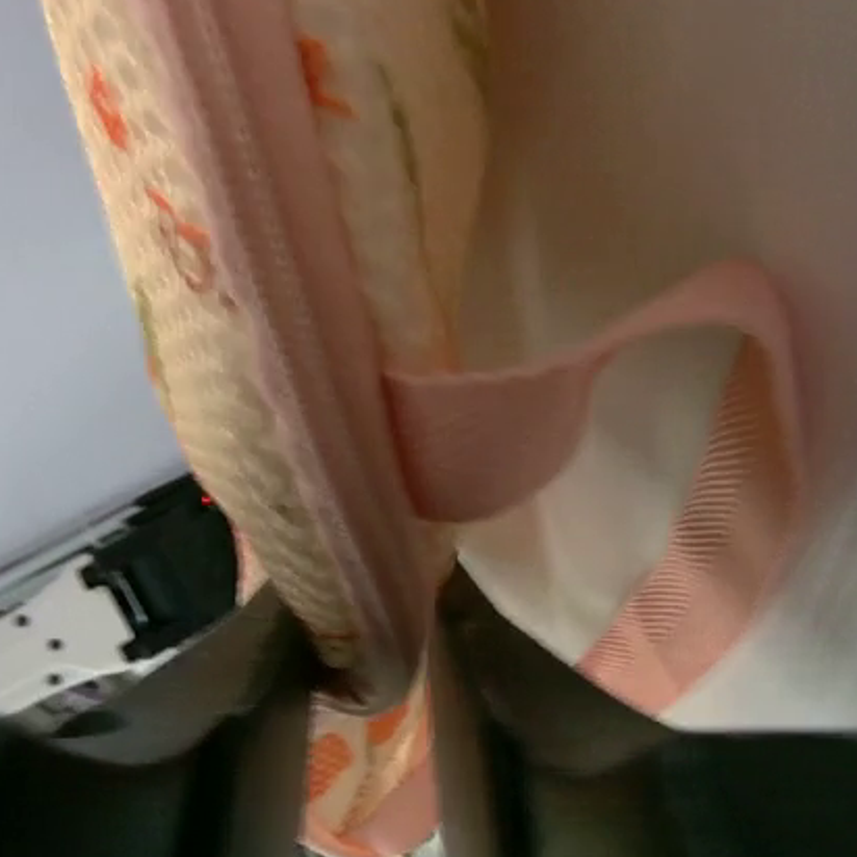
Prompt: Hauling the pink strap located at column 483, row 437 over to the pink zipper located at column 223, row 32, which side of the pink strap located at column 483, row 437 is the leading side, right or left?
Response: left

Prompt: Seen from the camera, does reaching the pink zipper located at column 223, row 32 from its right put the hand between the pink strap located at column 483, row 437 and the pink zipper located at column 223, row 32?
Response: yes

